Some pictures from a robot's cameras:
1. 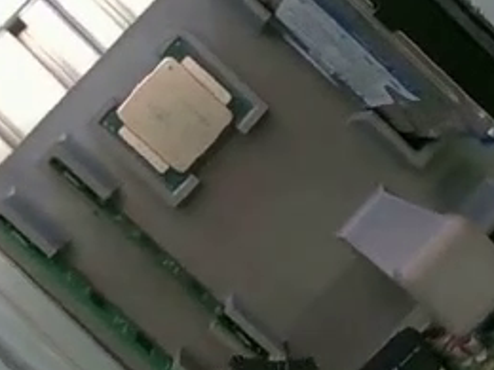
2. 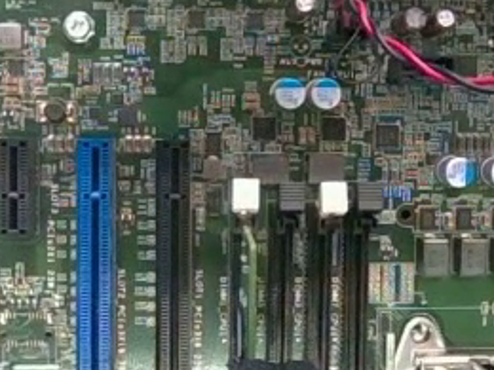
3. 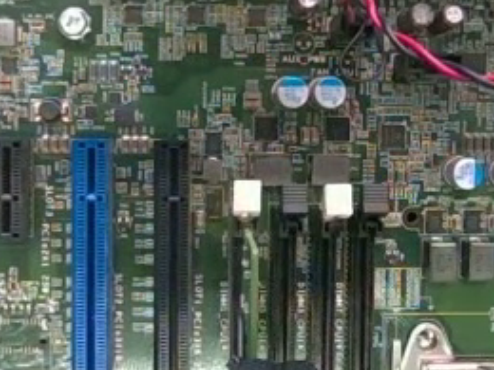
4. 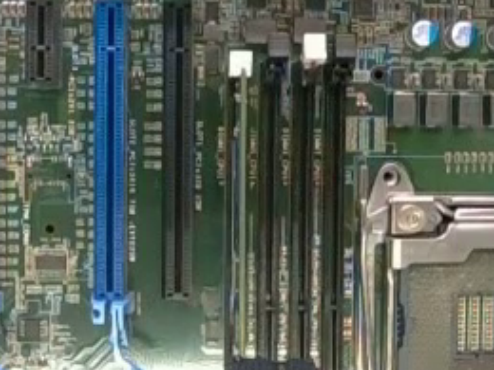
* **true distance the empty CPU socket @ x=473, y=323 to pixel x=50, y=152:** 14.5cm
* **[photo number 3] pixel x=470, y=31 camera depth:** 19.8cm
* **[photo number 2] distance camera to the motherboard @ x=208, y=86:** 20.1cm
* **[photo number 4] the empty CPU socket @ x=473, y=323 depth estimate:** 24.2cm
